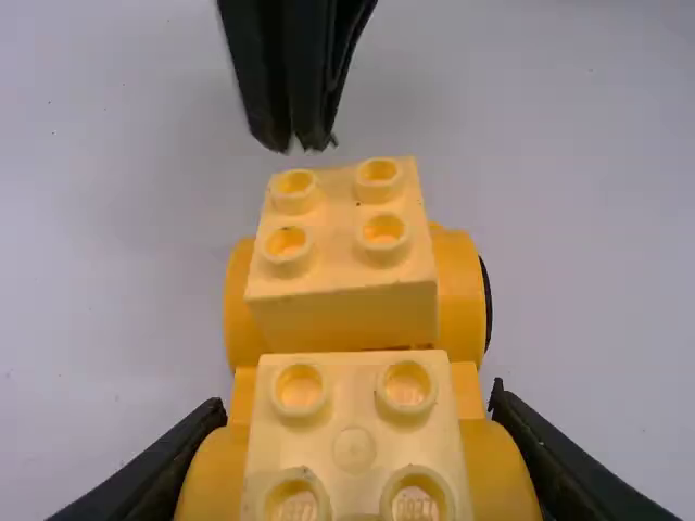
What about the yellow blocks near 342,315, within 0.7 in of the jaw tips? No
